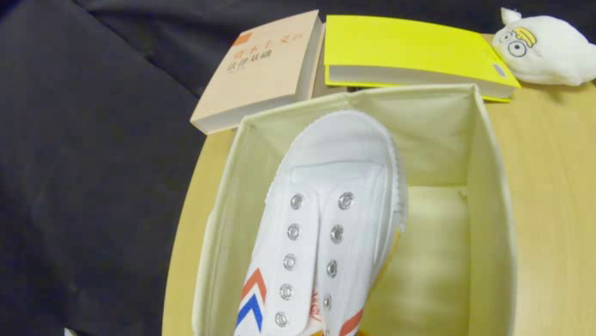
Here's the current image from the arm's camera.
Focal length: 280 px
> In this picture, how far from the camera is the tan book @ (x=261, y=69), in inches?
14.2 in
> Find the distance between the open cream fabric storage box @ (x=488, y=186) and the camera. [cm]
15.8 cm
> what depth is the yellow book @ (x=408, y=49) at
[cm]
31.7 cm
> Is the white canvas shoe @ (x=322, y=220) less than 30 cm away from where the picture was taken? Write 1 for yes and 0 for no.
1
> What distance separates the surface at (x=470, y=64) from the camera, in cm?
30.3 cm
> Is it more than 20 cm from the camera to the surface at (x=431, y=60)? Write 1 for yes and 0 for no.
1
